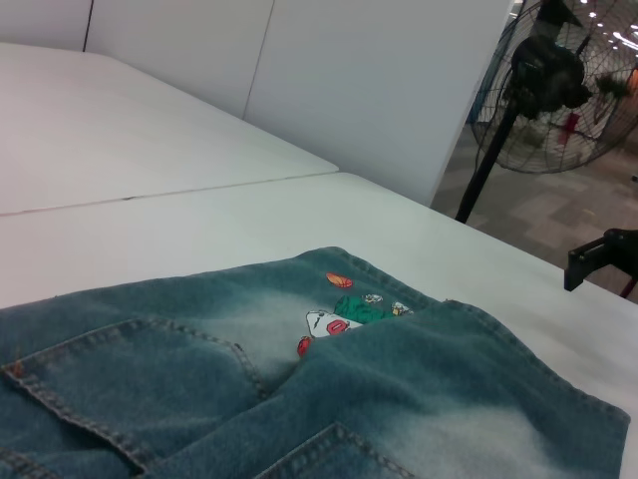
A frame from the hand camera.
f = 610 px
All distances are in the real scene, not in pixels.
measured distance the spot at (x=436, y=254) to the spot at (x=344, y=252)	16.3 centimeters
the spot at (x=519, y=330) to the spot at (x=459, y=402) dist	21.6 centimeters
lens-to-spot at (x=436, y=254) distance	74.7 centimeters
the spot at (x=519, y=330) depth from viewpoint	61.6 centimeters
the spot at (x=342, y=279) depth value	57.2 centimeters
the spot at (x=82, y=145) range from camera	69.7 centimeters
